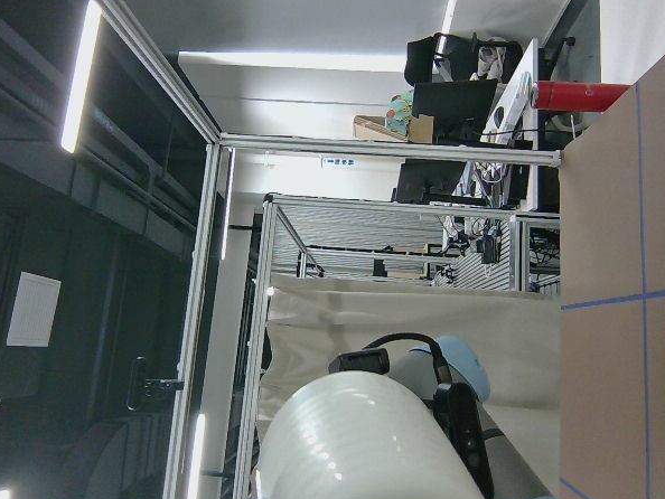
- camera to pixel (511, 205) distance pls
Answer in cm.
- I'd say 206.8 cm.
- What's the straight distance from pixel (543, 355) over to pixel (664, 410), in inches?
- My estimate is 40.1 in.
